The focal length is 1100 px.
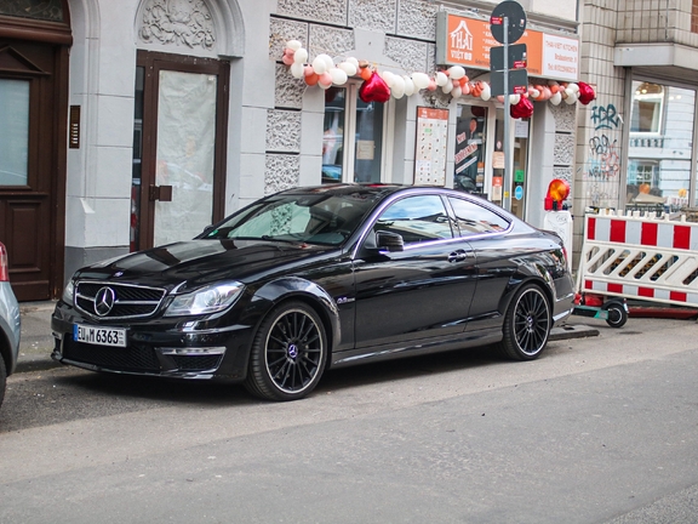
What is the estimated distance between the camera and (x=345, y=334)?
8.06m

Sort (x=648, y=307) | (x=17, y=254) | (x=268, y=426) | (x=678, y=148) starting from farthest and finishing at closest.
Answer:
(x=678, y=148) > (x=648, y=307) > (x=17, y=254) > (x=268, y=426)

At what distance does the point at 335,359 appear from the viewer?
8.04 m

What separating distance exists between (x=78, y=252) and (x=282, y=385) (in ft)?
16.2

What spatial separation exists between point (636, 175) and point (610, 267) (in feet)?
24.7

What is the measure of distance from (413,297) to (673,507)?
3.47 meters

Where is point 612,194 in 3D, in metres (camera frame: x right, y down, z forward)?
(4.70, -1.20, 19.56)

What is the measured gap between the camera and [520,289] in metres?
9.78

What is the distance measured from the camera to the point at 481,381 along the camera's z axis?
8.83m

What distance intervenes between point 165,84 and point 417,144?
4247mm

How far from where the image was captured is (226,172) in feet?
44.4

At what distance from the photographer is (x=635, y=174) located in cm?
2031

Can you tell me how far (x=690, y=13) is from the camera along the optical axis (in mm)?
19609

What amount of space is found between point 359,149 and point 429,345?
22.4 ft

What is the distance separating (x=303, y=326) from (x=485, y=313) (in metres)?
2.24

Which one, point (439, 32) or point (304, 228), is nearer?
point (304, 228)

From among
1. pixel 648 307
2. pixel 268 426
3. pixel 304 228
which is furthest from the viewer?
pixel 648 307

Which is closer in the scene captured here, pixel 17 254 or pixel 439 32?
pixel 17 254

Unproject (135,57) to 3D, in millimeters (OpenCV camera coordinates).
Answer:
(-2364, -2257, 12133)

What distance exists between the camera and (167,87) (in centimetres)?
1278

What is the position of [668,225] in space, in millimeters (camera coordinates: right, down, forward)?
(3764, -436, 12937)

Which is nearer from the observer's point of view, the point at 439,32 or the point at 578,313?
the point at 578,313

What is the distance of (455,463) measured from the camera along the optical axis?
614 centimetres
